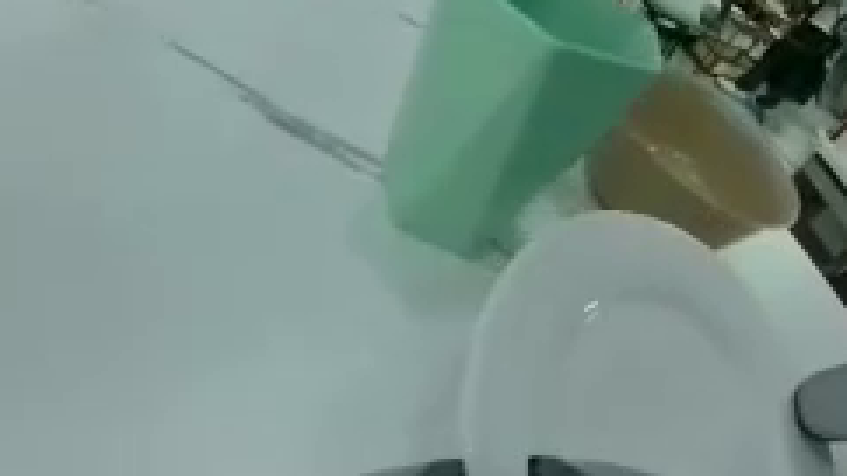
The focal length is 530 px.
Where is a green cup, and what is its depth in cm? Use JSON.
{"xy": [512, 92], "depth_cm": 13.2}
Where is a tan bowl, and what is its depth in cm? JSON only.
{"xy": [708, 162], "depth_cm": 28.2}
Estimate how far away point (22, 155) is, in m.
0.136
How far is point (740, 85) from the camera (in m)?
3.869
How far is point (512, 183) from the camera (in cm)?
16.0
